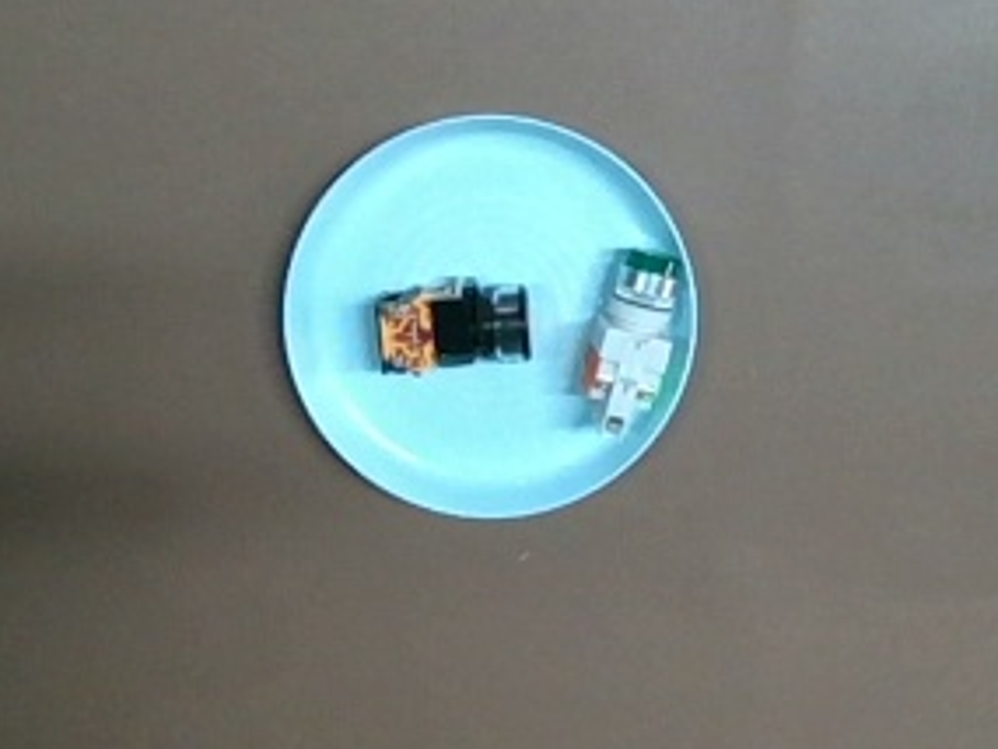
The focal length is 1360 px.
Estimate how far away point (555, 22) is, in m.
0.60
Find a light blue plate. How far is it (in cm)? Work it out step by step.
Position in the image: (506, 201)
Edge pixels: (285, 316), (695, 316)
Span in the image = 695 − 285 = 410 px
Real span ≈ 18.4 cm
Distance = focal length × real span ÷ span in the image = 1360 × 18.4 ÷ 410 = 61.0 cm
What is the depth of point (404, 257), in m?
0.62
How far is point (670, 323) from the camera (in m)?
0.61
